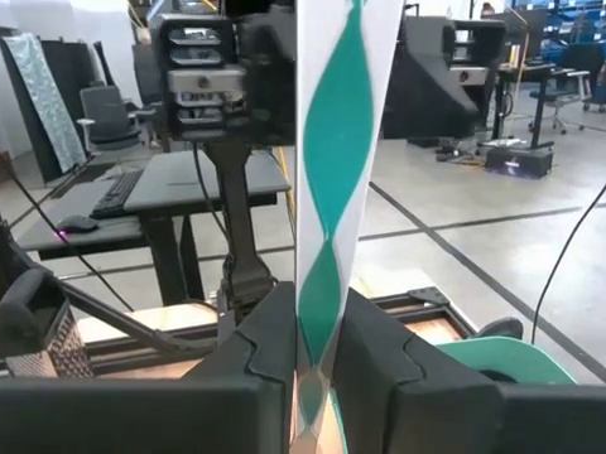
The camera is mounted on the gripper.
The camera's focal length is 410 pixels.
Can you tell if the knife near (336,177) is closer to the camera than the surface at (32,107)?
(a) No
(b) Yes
(b)
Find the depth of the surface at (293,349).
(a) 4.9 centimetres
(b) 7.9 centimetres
(b)
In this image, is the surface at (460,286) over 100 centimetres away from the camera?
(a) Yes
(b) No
(a)
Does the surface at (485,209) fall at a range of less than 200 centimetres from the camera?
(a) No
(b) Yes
(a)
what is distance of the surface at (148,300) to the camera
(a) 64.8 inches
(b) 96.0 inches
(b)
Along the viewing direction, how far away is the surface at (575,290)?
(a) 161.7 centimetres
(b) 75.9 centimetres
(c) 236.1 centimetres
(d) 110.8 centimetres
(c)
